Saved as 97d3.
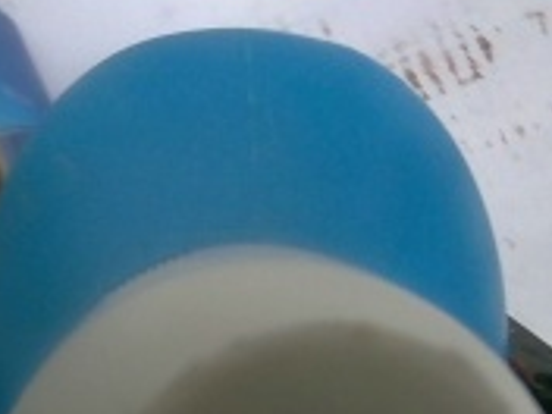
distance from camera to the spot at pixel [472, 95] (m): 0.45
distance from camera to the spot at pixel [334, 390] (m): 0.06
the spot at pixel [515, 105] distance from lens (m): 0.45
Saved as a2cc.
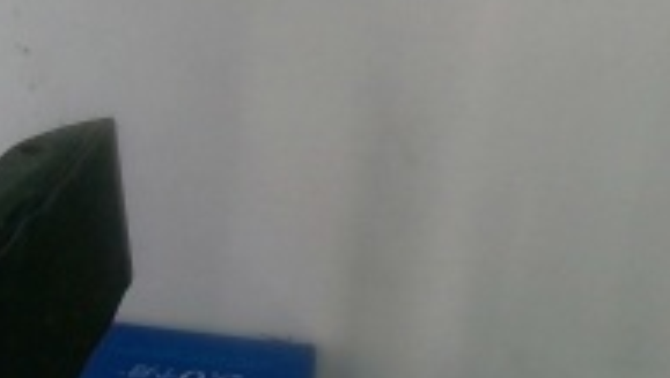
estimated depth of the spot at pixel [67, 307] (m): 0.08
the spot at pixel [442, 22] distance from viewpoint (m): 0.21
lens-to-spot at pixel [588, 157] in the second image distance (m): 0.22
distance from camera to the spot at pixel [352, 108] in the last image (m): 0.22
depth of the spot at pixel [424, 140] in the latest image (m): 0.23
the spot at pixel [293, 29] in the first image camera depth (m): 0.45
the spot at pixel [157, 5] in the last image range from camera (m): 0.22
